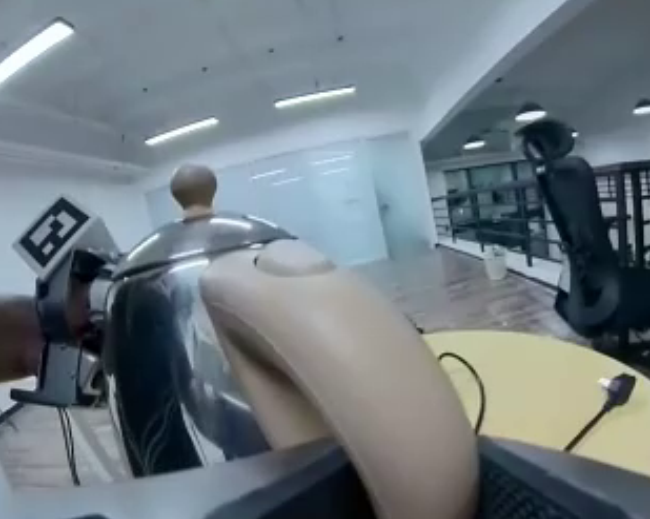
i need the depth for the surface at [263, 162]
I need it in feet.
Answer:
~17.5 feet
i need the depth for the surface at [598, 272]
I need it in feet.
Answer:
~2.8 feet
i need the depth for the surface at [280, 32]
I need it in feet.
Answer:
~12.9 feet
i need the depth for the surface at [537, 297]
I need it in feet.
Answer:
~7.2 feet
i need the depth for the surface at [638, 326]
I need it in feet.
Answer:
~2.4 feet
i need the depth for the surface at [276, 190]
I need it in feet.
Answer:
~17.7 feet
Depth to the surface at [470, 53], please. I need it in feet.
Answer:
~9.5 feet
